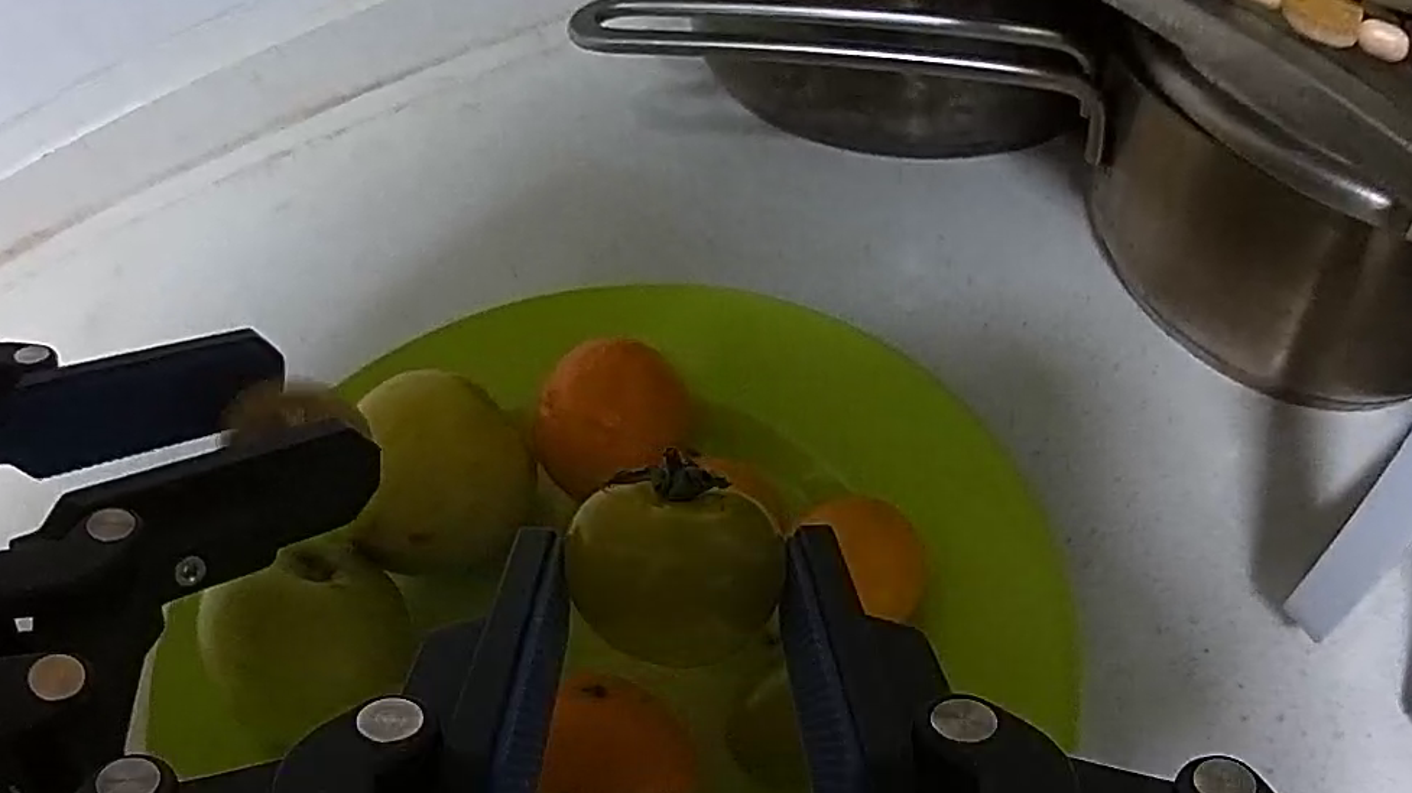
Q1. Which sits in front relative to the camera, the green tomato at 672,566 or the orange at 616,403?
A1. green tomato

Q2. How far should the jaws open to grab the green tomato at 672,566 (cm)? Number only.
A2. 2.9

